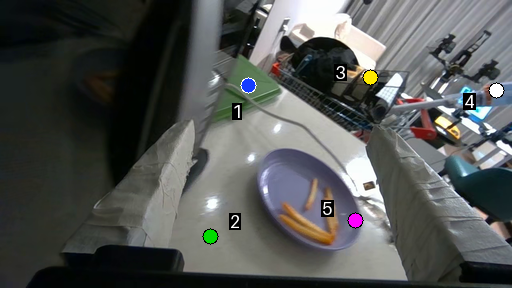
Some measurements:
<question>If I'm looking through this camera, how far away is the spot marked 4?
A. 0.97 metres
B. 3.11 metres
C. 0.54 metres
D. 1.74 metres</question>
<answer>A. 0.97 metres</answer>
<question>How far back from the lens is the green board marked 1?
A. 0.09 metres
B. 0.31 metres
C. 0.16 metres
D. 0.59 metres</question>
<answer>D. 0.59 metres</answer>
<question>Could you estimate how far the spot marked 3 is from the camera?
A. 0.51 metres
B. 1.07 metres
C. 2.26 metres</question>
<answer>B. 1.07 metres</answer>
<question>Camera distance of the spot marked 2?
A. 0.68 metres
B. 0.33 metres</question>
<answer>B. 0.33 metres</answer>
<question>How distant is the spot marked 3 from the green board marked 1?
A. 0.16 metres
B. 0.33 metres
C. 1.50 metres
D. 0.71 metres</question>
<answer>D. 0.71 metres</answer>
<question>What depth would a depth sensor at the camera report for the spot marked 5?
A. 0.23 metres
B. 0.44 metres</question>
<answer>B. 0.44 metres</answer>
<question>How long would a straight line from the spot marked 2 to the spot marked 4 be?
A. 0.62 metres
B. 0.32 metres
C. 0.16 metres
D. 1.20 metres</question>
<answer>D. 1.20 metres</answer>
